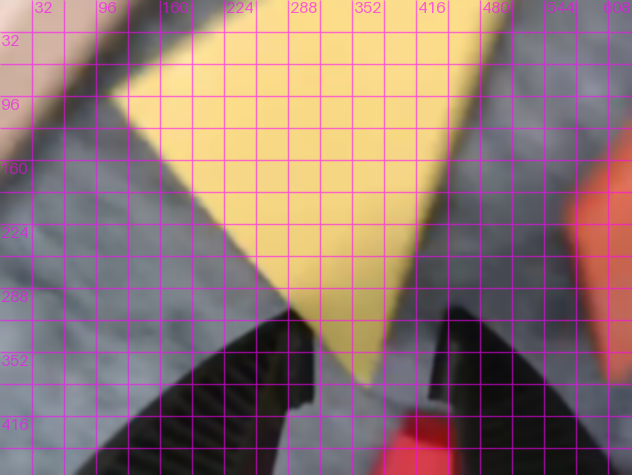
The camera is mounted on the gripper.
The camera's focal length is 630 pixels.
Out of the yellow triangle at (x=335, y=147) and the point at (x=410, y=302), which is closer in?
yellow triangle at (x=335, y=147)
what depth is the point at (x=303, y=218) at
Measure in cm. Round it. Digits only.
10
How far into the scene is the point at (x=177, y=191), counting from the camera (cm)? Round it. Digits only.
11
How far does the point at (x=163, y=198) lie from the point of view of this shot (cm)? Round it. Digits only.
11
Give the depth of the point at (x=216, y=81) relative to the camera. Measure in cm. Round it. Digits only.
9
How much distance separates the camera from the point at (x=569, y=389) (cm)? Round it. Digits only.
13
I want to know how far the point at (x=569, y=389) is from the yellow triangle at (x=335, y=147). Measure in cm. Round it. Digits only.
7
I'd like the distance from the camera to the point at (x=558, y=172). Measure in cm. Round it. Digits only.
10
